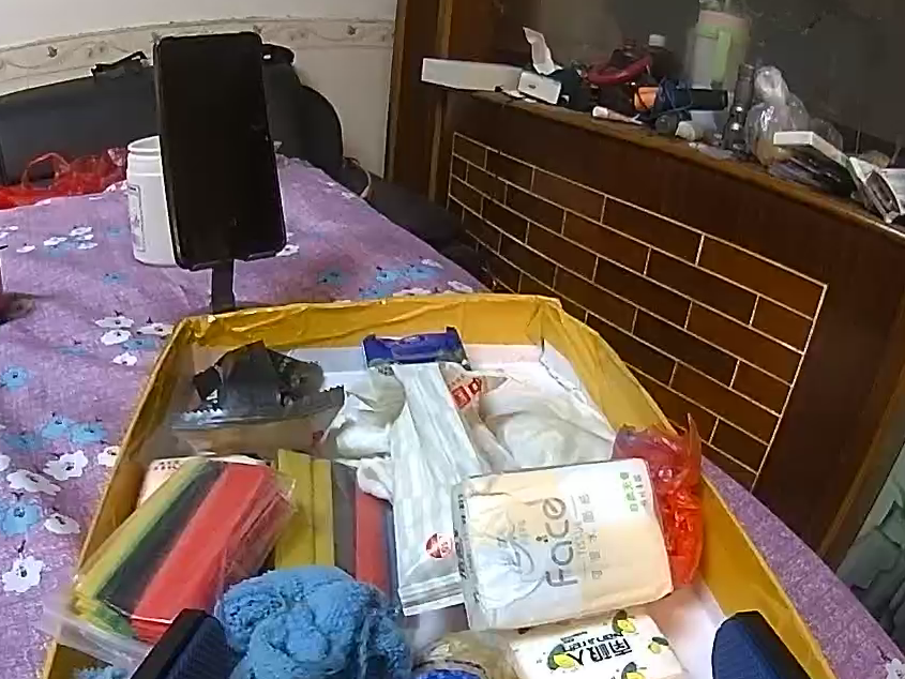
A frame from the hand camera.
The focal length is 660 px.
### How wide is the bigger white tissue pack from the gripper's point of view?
Around 6.6 centimeters.

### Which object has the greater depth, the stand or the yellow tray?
The stand.

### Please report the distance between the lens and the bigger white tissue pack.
Around 20.0 centimeters.

